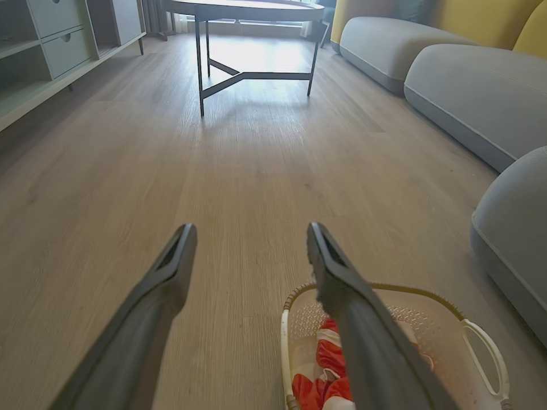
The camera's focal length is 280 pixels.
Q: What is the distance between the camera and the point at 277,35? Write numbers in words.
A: three hundred twenty-eight centimetres
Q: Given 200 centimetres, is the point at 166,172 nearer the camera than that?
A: yes
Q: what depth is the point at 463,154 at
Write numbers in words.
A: one hundred twenty-four centimetres
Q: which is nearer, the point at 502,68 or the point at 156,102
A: the point at 502,68
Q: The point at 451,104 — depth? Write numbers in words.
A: one hundred twenty-nine centimetres
